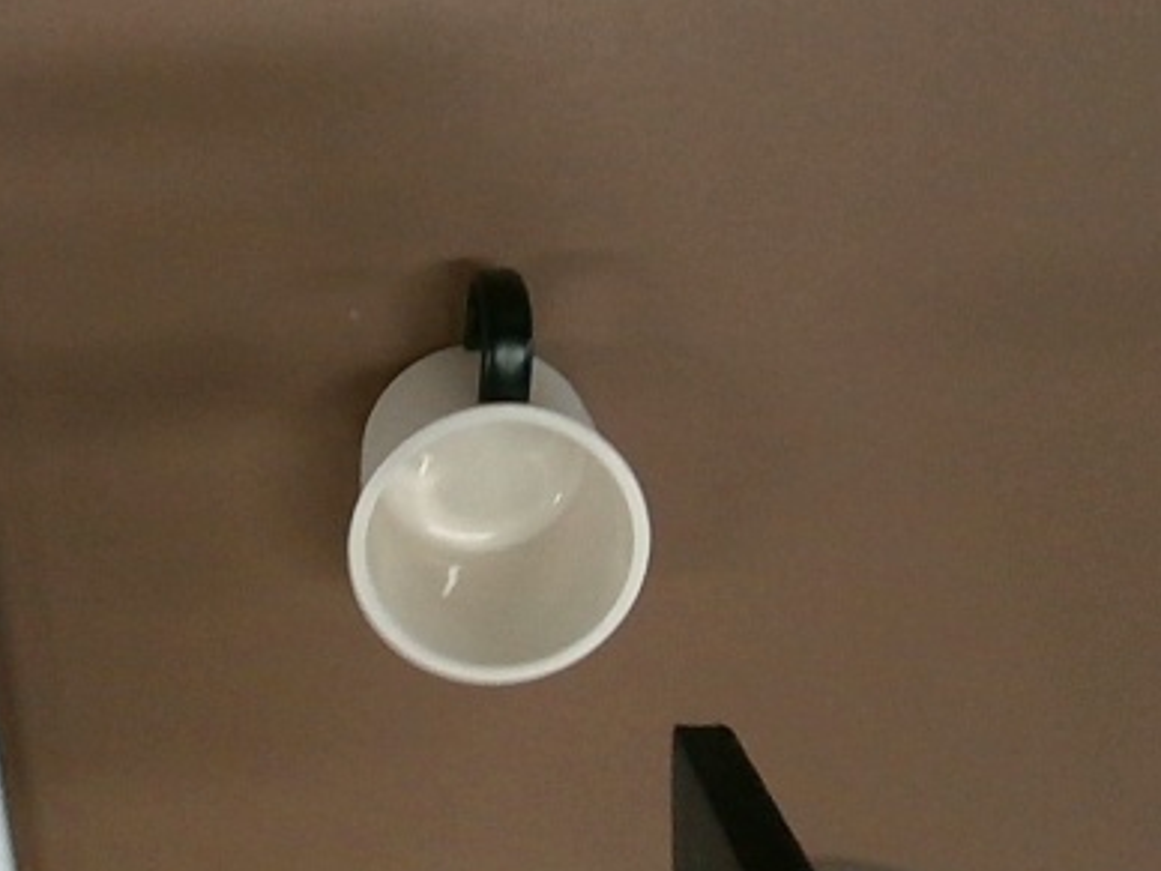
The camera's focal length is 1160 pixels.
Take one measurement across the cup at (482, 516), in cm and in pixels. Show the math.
Real span ~ 11.7 cm
Opposite edges: (401, 374), (568, 665)
Apparent span = sqrt((568 - 401)**2 + (665 - 374)**2) = 336 px
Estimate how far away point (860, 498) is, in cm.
45.2
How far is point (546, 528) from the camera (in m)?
0.449
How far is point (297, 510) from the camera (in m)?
0.450
